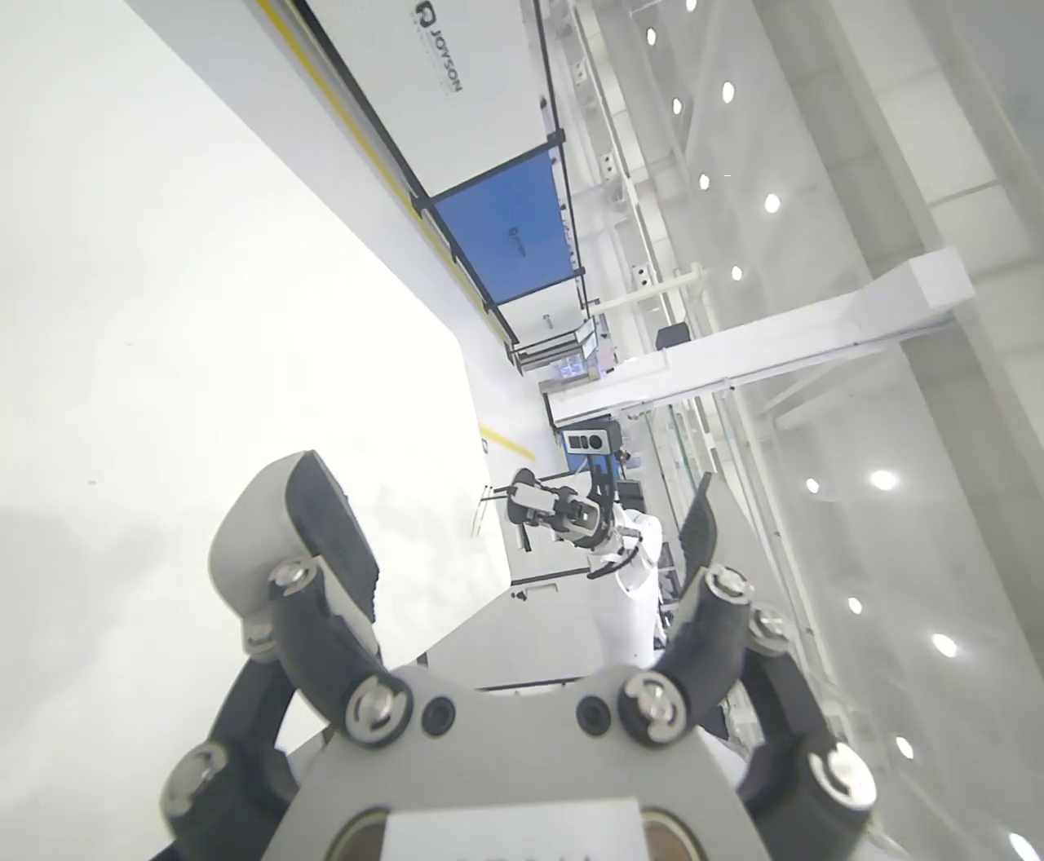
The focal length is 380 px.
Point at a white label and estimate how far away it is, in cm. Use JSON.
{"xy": [577, 829], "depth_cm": 4.9}
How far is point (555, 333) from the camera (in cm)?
403.4
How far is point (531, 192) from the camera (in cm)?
231.6
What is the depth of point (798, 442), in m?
3.581
